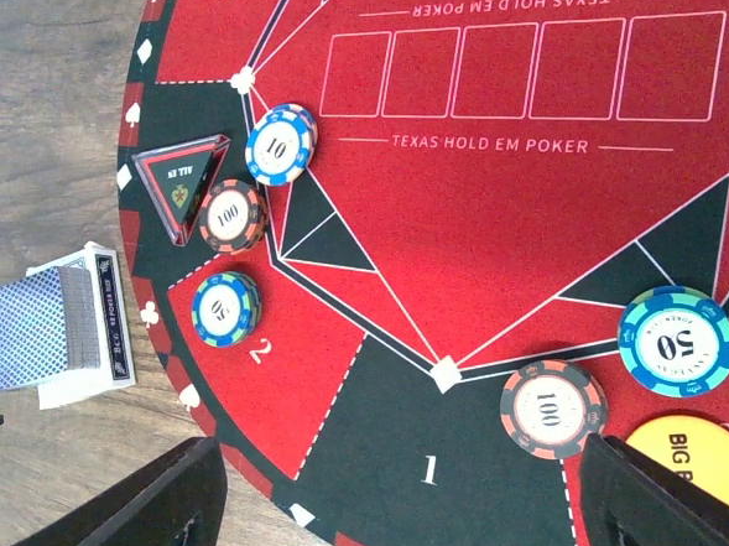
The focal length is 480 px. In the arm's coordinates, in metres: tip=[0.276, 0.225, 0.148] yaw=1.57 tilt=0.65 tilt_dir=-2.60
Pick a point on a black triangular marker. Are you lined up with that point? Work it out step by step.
Black triangular marker: pixel (182, 180)
Spot straight below the gripper: (503, 402)
Offset right in the picture ≈ -0.186 m
Offset up in the picture ≈ 0.121 m
Picture right, in the arm's axes = (cos(yaw), sin(yaw)) = (cos(1.57), sin(1.57)) = (0.001, 1.000)
Picture up, in the arm's axes = (-sin(yaw), cos(yaw)) = (-1.000, 0.001)
Move = offset right * picture right + offset up * picture up = -0.186 * (0.001, 1.000) + 0.121 * (-1.000, 0.001) = (-0.121, -0.186) m
Target = tip + move = (0.276, 0.225) + (-0.121, -0.186) = (0.155, 0.039) m
Length of the move = sqrt((-0.121)^2 + (-0.186)^2) = 0.222 m
Lined up (within 0.02 m)? 0.222 >= 0.02, so no
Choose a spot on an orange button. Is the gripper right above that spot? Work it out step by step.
Orange button: pixel (693, 464)
Spot straight below the gripper: (503, 402)
Offset right in the picture ≈ 0.071 m
Offset up in the picture ≈ -0.022 m
Picture right, in the arm's axes = (cos(yaw), sin(yaw)) = (cos(1.57), sin(1.57)) = (0.001, 1.000)
Picture up, in the arm's axes = (-sin(yaw), cos(yaw)) = (-1.000, 0.001)
Move = offset right * picture right + offset up * picture up = 0.071 * (0.001, 1.000) + (-0.022) * (-1.000, 0.001) = (0.022, 0.071) m
Target = tip + move = (0.276, 0.225) + (0.022, 0.071) = (0.298, 0.296) m
Length of the move = sqrt(0.022^2 + 0.071^2) = 0.074 m
Lined up (within 0.02 m)? 0.074 >= 0.02, so no
